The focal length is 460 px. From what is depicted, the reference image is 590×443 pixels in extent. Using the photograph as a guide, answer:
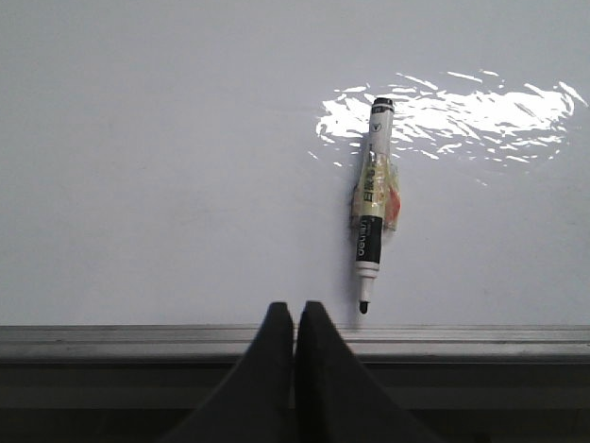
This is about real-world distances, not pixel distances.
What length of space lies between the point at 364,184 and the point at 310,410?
0.216 m

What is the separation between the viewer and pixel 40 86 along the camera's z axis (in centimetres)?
33.0

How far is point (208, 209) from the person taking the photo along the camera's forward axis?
1.007 feet

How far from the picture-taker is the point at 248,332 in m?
0.284

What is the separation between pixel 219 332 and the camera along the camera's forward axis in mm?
285

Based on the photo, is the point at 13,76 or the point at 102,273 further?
the point at 13,76

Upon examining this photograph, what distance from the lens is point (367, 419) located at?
6.9 cm

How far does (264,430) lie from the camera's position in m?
0.066

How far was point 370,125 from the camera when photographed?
300 mm

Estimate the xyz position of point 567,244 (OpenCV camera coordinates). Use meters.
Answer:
(0.177, 0.014, 0.305)

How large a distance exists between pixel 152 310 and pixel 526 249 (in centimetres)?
24.0

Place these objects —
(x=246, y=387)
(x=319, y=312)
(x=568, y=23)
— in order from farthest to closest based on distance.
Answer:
1. (x=568, y=23)
2. (x=319, y=312)
3. (x=246, y=387)

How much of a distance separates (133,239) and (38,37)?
0.574ft

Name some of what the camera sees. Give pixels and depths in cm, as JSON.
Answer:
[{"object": "black marker", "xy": [371, 208], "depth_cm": 28.4}]

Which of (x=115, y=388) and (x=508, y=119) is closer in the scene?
(x=115, y=388)

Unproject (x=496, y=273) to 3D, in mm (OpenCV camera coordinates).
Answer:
(128, 33, 299)

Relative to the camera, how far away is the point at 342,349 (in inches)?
3.57

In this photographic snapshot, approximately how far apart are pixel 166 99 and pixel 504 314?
0.266m
